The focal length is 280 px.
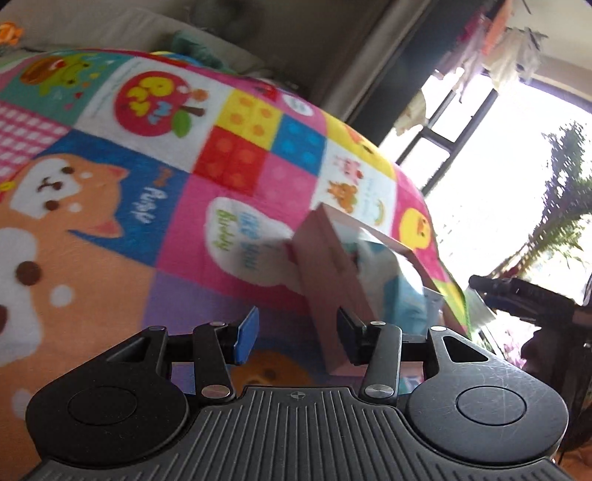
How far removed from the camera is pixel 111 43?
25.94 inches

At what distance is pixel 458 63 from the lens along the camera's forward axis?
167.7 centimetres

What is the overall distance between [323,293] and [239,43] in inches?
44.71

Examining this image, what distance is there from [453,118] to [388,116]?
2.204 meters

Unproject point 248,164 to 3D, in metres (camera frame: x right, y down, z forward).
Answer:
(-0.073, -0.122, 0.402)

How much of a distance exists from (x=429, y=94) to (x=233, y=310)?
381.1 centimetres

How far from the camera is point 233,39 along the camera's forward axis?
88.3 centimetres

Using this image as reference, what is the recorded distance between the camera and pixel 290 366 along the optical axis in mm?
207

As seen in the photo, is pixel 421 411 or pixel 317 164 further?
pixel 317 164

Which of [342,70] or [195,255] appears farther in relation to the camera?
[342,70]

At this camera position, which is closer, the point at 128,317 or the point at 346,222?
the point at 128,317

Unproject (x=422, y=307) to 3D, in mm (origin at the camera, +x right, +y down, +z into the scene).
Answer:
(122, 61, 245)

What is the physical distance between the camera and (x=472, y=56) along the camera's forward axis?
1.695 metres

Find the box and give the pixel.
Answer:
(326,285)

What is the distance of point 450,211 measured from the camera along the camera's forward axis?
7.804ft

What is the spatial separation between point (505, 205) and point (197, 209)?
251.0 cm

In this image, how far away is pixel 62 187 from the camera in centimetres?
18.8

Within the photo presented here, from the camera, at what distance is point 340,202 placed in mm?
485
